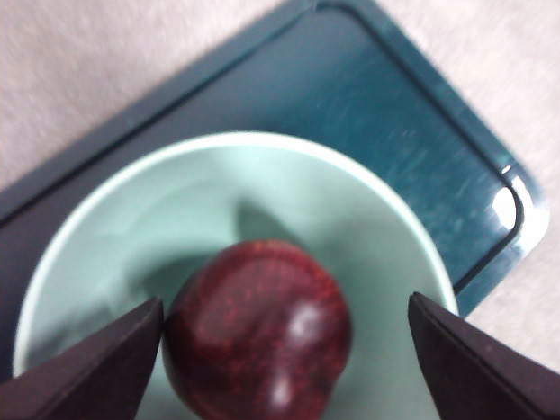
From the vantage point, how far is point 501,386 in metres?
0.076

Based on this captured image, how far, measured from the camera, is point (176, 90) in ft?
0.600

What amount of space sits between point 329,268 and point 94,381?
10.3cm

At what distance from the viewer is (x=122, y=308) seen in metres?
0.157

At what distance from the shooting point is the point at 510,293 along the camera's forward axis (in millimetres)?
188

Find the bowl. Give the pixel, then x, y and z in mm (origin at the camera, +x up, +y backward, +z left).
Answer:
[371, 226], at (-6, -139, -31)

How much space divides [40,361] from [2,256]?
0.237 feet

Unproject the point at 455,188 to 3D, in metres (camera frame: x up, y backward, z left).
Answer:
(0.010, -0.190, -0.082)

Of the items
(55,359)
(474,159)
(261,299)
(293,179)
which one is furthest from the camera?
(474,159)

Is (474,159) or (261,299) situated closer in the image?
(261,299)

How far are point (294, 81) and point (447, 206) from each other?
0.301 ft

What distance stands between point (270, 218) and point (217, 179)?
0.033m

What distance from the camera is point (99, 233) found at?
0.416 feet

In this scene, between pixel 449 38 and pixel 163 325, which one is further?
pixel 449 38

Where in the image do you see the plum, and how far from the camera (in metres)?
[257,330], 0.109 metres

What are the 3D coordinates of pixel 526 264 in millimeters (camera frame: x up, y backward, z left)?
(-26, -191, -116)

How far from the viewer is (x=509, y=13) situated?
0.216m

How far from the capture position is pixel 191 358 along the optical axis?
11.0 centimetres

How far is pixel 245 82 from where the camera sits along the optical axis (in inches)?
7.42
